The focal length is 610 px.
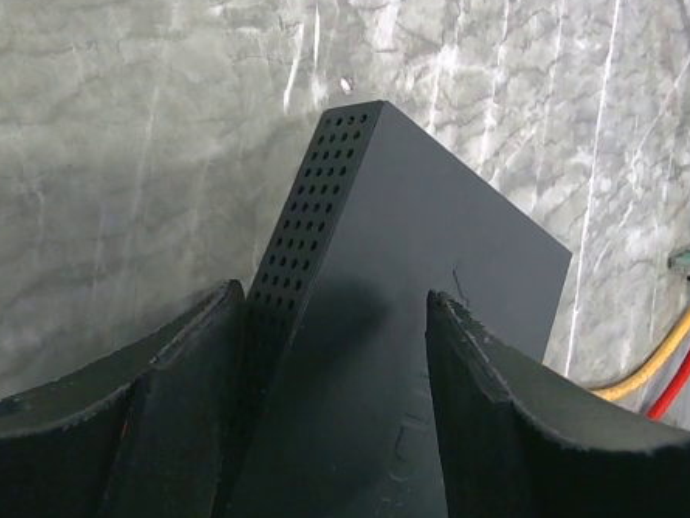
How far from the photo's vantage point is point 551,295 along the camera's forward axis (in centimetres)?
20.0

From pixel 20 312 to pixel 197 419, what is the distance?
44 mm

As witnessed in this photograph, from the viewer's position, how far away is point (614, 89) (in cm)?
26.7

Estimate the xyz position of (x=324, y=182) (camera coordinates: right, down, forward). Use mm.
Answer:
(-5, -19, 152)

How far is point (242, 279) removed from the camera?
156 mm

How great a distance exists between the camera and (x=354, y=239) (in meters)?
0.15

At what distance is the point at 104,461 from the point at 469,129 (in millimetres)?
165

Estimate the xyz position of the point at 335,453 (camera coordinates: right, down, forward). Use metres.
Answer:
(-0.002, 0.046, 0.145)

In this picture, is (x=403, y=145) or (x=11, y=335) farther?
(x=403, y=145)

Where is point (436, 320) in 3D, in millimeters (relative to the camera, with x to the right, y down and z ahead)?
(20, 13, 134)

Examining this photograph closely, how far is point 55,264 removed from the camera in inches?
5.03

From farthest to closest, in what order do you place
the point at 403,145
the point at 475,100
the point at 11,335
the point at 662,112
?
1. the point at 662,112
2. the point at 475,100
3. the point at 403,145
4. the point at 11,335

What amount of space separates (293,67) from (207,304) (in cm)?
7.0

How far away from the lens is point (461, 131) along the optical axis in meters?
0.20

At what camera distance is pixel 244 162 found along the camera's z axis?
0.503 ft

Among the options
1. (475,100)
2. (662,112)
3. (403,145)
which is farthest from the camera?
(662,112)

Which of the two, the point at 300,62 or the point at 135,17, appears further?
the point at 300,62

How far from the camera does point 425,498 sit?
16.5 cm

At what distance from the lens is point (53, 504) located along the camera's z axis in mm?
62

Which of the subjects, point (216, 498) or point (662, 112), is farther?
point (662, 112)

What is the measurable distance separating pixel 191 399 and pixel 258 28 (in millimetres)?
94

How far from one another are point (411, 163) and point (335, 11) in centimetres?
5.0

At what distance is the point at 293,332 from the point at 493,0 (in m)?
0.14
